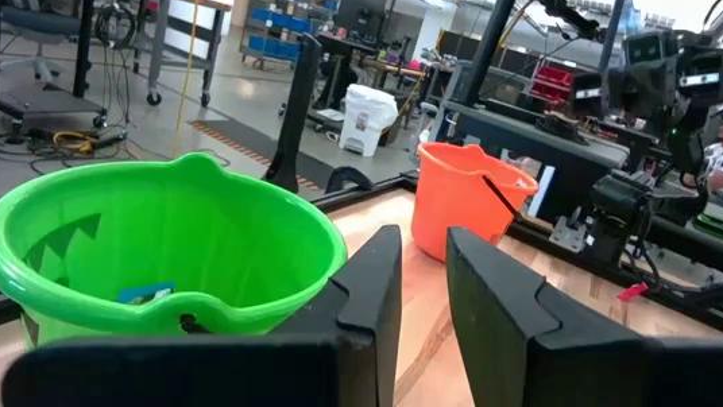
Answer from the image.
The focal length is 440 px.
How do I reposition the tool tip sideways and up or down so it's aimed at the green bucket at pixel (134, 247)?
Left: 6.5 in; down: 3.2 in.
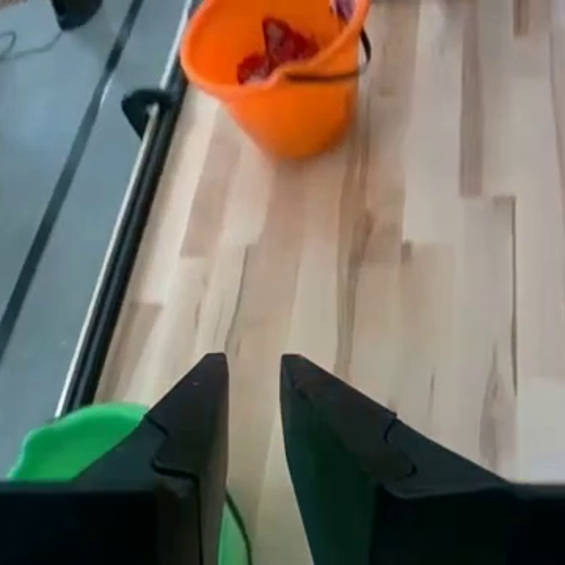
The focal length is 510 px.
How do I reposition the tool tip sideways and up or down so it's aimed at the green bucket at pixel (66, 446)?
Left: 4.2 in; down: 6.3 in.
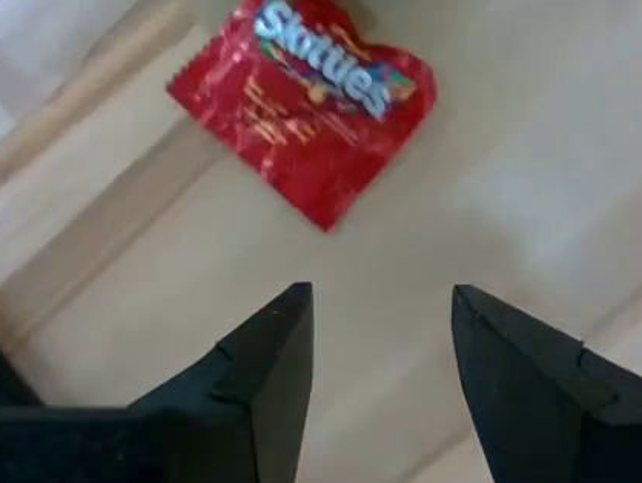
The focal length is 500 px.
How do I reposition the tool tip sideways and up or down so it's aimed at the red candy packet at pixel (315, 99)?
Left: 0.8 in; up: 1.3 in.
